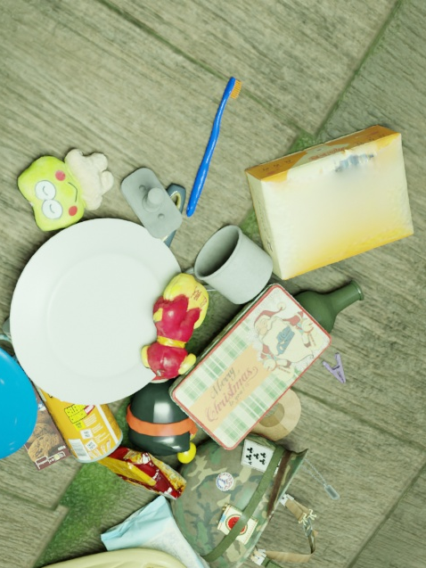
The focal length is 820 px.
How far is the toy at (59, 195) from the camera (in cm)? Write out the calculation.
Opposite edges: (23, 196), (105, 155)
Real span ≈ 11.3 cm
Span in pixels = √((105 − 23)² + (196 − 155)²) = 92 px
Depth = focal length × real span / span in pixels = 820 × 11.3 / 92 = 100.7 cm
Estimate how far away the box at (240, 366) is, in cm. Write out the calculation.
Opposite edges: (303, 307), (196, 424)
Real span ≈ 20.6 cm
Span in pixels = √((303 − 196)² + (424 − 307)²) = 159 px
Depth = focal length × real span / span in pixels = 820 × 20.6 / 159 = 106.2 cm
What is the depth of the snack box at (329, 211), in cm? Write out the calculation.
Opposite edges: (258, 226), (405, 176)
Real span ≈ 20.4 cm
Span in pixels = √((405 − 258)² + (226 − 176)²) = 155 px
Depth = focal length × real span / span in pixels = 820 × 20.4 / 155 = 107.9 cm
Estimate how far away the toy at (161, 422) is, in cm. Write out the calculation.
Opposite edges: (167, 381), (167, 461)
Real span ≈ 11.0 cm
Span in pixels = 461 − 381 = 80 px
Depth = focal length × real span / span in pixels = 820 × 11.0 / 80 = 112.8 cm
